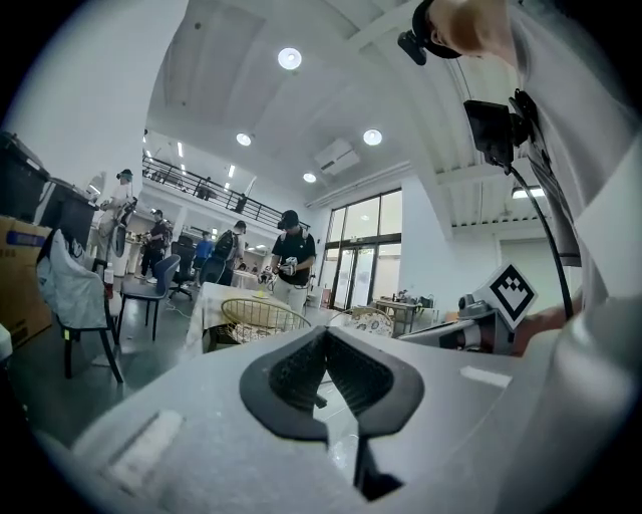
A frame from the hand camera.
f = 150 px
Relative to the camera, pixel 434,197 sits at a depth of 1.89 m.
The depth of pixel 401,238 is 3.92 m.
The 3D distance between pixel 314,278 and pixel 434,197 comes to 5.21 m.
